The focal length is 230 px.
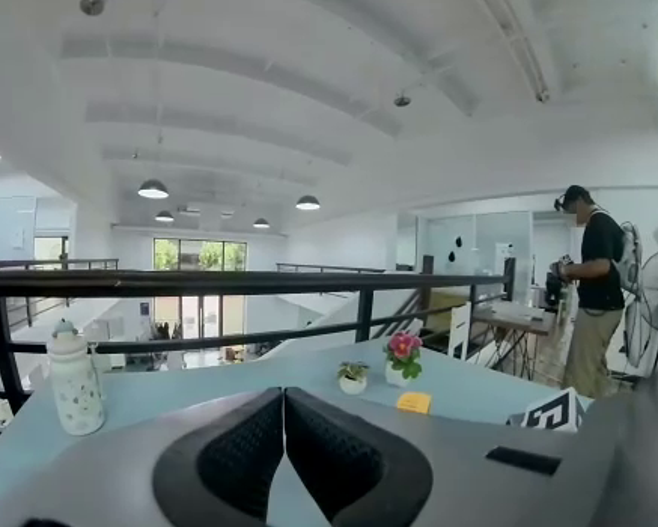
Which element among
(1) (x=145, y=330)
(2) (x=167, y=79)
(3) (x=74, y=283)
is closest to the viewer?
(3) (x=74, y=283)

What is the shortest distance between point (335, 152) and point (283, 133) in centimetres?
134.2

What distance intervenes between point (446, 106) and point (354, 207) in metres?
2.940

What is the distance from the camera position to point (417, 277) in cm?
129.6

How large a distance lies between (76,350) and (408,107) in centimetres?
443.5

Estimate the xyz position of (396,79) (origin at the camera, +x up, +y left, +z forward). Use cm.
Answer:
(250.8, -103.0, 270.4)

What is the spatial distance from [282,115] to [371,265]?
3.459m

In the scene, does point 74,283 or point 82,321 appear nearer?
point 74,283

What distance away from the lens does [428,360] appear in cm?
72.8

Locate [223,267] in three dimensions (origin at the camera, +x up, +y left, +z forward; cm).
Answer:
(-8.7, 299.1, 601.5)

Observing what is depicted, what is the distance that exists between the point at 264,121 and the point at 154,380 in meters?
4.335

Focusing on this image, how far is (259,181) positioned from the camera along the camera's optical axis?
561.9 cm

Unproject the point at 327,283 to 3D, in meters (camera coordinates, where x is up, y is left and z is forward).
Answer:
(-0.079, 0.005, 0.892)

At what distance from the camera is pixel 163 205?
4860 millimetres

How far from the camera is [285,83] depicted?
2723 mm

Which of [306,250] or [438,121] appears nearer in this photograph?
[438,121]

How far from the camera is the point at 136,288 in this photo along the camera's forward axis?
0.485m

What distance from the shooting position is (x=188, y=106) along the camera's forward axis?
110.92 inches

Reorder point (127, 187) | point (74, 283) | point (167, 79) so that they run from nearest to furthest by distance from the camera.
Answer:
point (74, 283) < point (167, 79) < point (127, 187)

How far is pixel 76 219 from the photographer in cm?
259.6

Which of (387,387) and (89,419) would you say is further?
(387,387)

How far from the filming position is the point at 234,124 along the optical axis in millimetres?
3552

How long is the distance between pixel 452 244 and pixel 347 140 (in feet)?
10.694
